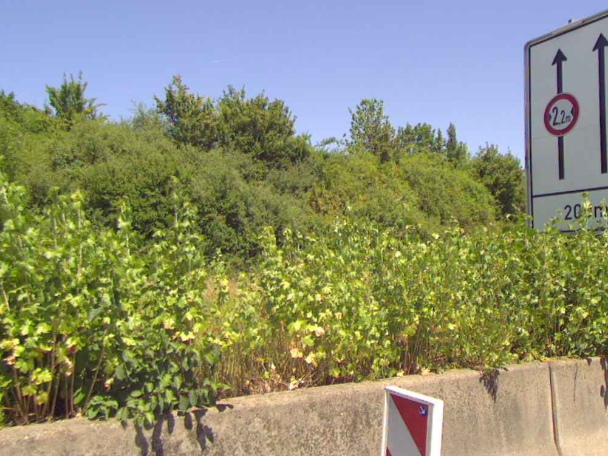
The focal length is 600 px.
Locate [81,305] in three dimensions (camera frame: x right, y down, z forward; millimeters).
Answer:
(-911, 305, 2412)

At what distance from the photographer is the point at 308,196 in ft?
105

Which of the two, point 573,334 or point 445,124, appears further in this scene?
point 445,124

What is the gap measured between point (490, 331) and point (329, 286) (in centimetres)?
107

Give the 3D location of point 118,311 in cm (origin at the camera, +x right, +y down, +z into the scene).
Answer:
(-78, 34, 246)

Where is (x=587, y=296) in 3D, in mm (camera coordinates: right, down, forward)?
(1875, 439, 4004)

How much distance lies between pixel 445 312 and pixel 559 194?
330 cm

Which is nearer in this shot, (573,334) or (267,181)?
(573,334)

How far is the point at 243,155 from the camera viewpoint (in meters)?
30.8

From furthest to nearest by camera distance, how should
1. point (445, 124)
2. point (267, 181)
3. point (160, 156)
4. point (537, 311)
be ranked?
point (445, 124) > point (267, 181) > point (160, 156) > point (537, 311)

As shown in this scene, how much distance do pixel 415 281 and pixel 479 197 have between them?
38.3m

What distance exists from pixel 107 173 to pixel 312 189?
35.8 ft

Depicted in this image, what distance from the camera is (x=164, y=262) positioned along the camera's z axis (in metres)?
2.65

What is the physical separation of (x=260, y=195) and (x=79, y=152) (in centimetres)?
843

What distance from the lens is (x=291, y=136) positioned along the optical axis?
3385 centimetres

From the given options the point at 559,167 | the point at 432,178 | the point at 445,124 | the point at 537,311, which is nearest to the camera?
the point at 537,311

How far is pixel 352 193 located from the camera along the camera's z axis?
33.1 metres

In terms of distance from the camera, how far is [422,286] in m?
3.36

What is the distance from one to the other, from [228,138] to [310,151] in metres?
5.08

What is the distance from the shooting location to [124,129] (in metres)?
31.0

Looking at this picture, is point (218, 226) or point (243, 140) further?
point (243, 140)

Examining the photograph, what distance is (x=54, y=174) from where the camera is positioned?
2469cm

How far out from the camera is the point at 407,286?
3272 mm
